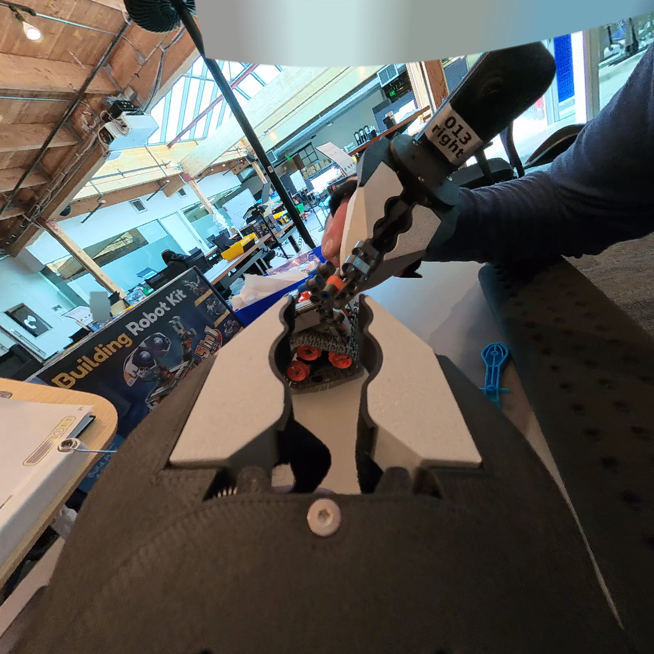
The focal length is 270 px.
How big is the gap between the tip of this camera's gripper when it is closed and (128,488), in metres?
0.114

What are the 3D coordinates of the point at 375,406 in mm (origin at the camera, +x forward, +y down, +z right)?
(75, 22, 13)

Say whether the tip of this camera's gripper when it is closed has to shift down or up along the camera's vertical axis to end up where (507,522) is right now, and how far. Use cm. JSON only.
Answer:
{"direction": "down", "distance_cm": 5.2}

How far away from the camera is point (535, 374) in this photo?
250mm

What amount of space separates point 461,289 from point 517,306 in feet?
0.407

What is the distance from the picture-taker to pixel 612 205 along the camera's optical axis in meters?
0.295

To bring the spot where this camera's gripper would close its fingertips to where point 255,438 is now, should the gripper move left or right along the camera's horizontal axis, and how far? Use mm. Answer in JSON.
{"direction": "left", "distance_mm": 17}

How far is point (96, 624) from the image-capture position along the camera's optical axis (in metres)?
0.038

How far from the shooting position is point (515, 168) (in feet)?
5.853

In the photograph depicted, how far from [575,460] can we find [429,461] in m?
0.203

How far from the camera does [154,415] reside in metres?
0.072

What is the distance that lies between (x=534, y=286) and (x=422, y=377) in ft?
1.129

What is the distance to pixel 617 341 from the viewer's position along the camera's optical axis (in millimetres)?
236

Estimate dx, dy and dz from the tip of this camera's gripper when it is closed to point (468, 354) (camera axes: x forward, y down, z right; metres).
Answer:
(0.177, 0.048, 0.170)

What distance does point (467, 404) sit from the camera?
0.075 m

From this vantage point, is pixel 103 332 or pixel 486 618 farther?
pixel 103 332

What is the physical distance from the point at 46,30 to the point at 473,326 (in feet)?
16.368

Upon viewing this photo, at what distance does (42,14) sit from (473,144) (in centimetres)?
472.9

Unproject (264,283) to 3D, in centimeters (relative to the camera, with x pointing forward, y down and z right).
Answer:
(57.5, -9.0, -13.1)

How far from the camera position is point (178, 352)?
416 millimetres

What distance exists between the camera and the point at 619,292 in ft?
4.000

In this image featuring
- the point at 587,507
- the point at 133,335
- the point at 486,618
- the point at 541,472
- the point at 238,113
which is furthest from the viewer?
the point at 238,113

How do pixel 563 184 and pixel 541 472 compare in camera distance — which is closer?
pixel 541 472

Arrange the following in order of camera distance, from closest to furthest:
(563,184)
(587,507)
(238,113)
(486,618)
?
(486,618), (587,507), (563,184), (238,113)

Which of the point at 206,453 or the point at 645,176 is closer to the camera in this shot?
the point at 206,453

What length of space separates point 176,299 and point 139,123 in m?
4.767

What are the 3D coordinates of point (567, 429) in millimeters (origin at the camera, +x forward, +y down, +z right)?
(203, 76, 178)
